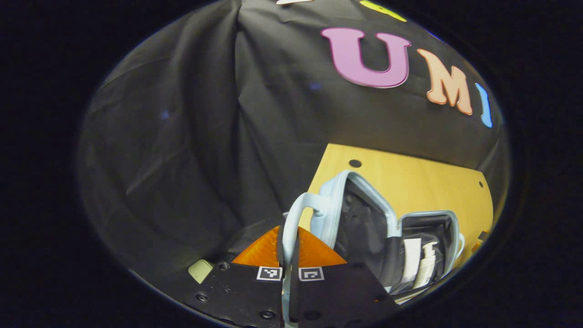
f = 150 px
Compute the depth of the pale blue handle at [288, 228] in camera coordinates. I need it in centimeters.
11.9 cm

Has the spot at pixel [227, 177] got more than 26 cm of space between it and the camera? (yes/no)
yes

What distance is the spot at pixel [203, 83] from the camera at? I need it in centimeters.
38.0 cm

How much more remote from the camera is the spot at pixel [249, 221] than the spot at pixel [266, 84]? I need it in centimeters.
30.0 cm

